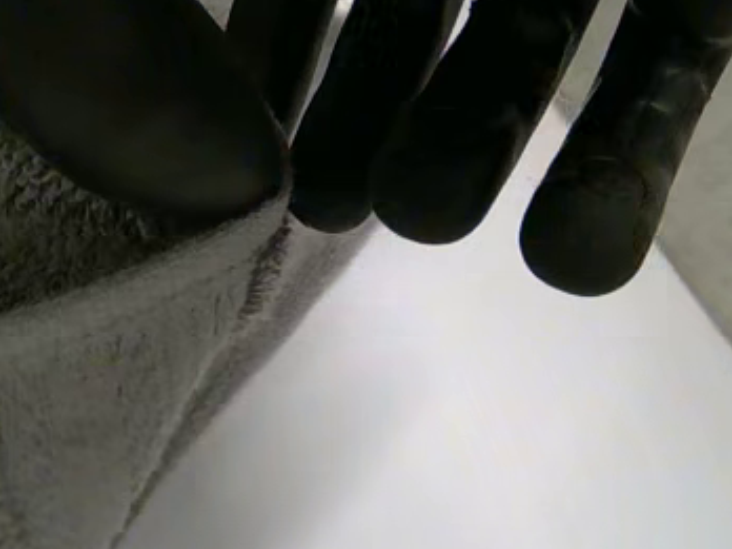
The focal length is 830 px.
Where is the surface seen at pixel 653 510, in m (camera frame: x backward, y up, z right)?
(-0.392, -0.111, 0.134)

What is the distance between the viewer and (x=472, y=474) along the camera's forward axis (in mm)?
308

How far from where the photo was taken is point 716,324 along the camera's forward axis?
64.5cm

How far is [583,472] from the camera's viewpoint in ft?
1.198

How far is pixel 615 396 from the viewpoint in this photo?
0.438 meters

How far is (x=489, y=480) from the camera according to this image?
31.3 centimetres

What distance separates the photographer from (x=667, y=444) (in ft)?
1.479

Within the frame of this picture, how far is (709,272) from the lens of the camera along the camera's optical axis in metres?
0.643

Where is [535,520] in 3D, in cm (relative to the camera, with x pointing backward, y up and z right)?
(-31.9, -9.4, 6.5)

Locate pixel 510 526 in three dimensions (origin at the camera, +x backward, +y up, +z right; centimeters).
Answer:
(-30.5, -9.3, 5.3)

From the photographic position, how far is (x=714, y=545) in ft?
1.366

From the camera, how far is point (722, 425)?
1.735ft
